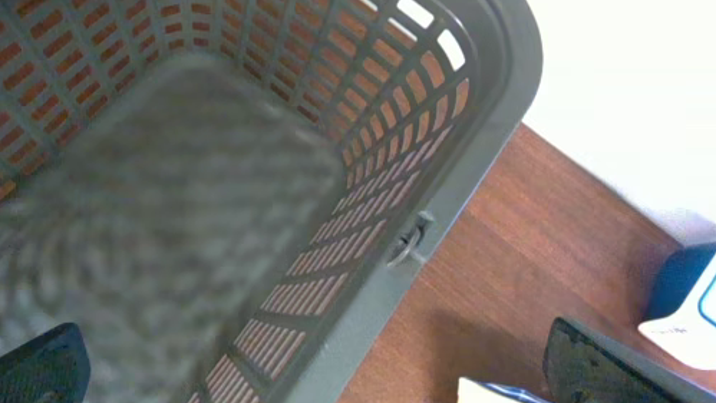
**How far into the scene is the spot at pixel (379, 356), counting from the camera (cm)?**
47.6 cm

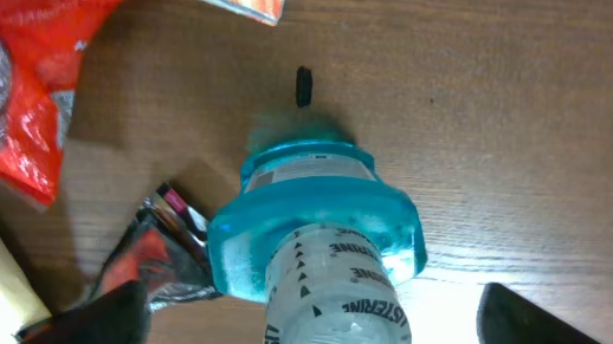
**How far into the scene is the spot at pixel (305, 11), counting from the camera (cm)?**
22.5 cm

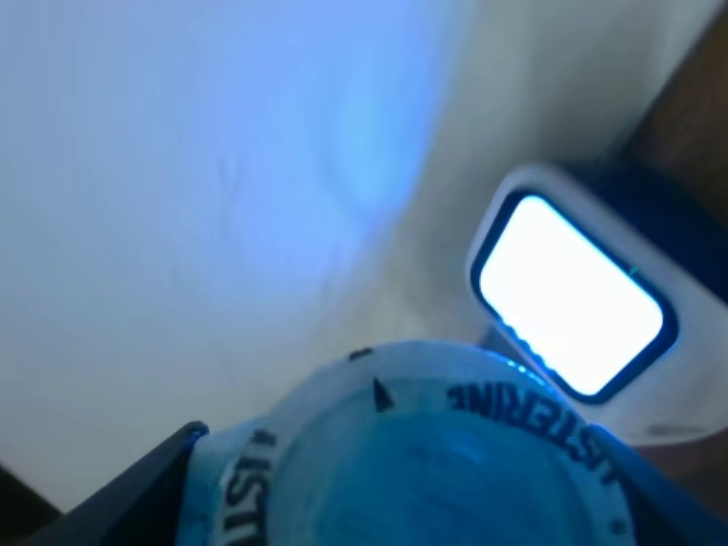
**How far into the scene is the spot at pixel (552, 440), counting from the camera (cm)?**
7.7 cm

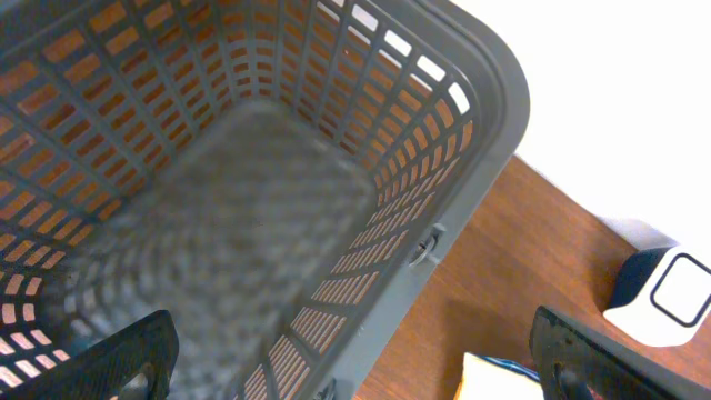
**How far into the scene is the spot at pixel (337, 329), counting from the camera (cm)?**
23.1 cm

